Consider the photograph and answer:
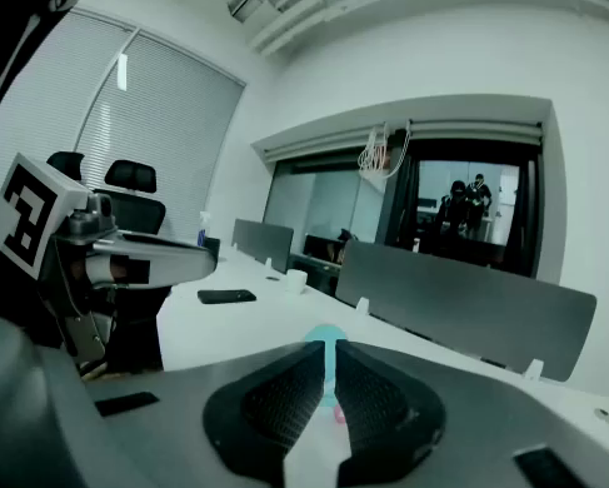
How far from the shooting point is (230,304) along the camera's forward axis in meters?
0.522

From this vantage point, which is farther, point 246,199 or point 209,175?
point 246,199

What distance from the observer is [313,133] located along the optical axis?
127.5 centimetres

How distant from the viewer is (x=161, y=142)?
1.233 metres

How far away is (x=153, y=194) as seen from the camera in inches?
50.89

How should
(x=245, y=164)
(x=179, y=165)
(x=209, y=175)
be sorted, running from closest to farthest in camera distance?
(x=179, y=165) < (x=209, y=175) < (x=245, y=164)

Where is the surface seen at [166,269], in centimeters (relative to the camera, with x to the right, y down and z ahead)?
(-10.7, 1.9, 13.1)

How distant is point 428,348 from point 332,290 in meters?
0.816

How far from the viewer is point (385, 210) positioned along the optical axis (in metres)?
0.961

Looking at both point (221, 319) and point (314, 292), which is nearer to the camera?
point (221, 319)

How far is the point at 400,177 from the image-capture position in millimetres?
946

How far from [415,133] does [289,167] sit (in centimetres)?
134.5

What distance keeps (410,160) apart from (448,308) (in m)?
0.899

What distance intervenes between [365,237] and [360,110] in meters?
0.774

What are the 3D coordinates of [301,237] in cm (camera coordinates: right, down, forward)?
(-2.5, -6.4, 174.5)

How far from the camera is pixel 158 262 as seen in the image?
0.124 m

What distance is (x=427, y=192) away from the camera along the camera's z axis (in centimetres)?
105.1

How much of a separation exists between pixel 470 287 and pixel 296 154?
59.37 inches

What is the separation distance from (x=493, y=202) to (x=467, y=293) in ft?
2.768

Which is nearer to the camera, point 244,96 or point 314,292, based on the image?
point 314,292

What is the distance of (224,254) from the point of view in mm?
1200

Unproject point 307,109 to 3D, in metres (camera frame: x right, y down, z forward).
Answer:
(-0.001, -0.977, 1.211)

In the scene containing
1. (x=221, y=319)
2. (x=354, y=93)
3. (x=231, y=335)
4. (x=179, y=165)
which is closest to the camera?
(x=231, y=335)
